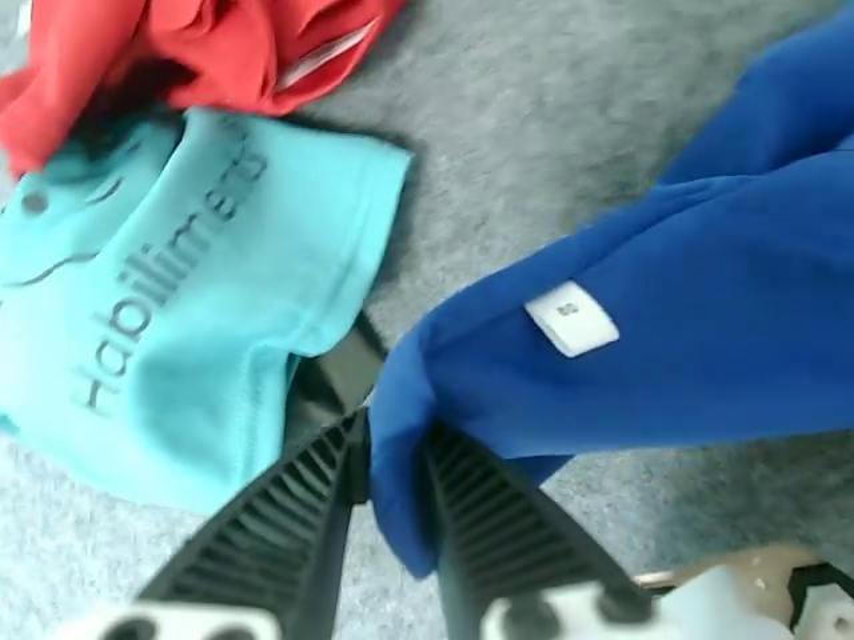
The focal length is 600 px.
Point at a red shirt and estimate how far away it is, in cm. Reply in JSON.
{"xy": [175, 55], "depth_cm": 23.6}
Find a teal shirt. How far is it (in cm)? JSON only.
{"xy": [175, 307], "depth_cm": 20.5}
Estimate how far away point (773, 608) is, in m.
0.221
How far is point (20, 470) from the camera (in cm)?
33.9
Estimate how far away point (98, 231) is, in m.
0.210
